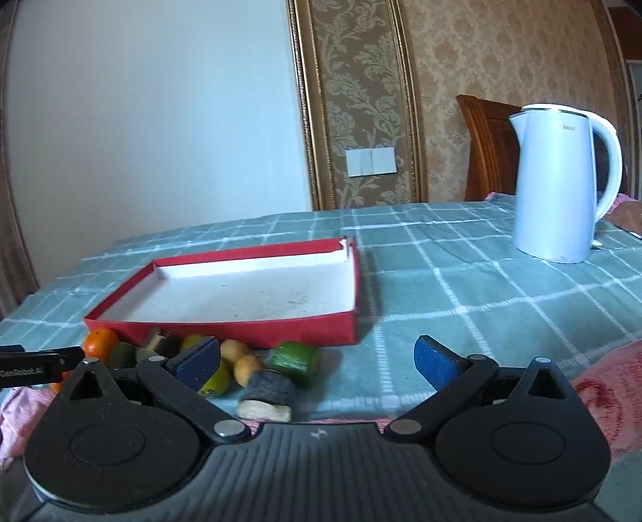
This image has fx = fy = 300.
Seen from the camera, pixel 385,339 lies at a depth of twenty-six centimetres.
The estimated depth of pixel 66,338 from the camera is thirty centimetres.
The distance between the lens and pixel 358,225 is fifty-eight centimetres.
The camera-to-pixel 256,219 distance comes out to seventy-three centimetres.
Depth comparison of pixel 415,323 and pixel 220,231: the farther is pixel 220,231.
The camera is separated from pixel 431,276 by thirty-six centimetres.
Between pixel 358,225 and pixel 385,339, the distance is thirty-six centimetres.
